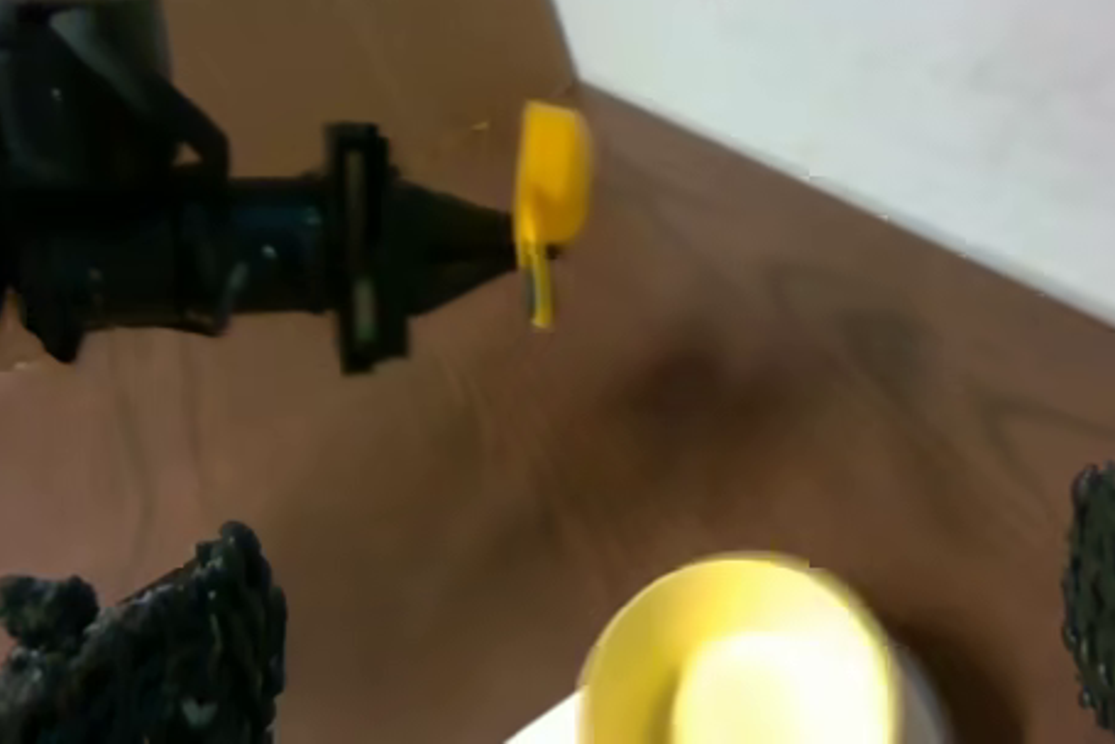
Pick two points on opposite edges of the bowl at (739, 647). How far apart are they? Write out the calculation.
Physical size ≈ 11.7 cm
Edges: (592, 648), (891, 648)
Apparent size = 891 − 592 = 299 px
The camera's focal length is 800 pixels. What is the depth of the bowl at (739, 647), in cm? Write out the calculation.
Distance from the camera = focal length × physical size / apparent size = 800 × 11.7 / 299 = 31.3 cm
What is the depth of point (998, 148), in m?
0.500
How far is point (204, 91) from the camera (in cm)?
81.9
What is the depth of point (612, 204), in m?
0.768
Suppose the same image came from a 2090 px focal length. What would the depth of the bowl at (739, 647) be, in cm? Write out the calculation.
Distance from the camera = focal length × physical size / apparent size = 2090 × 11.7 / 299 = 81.8 cm
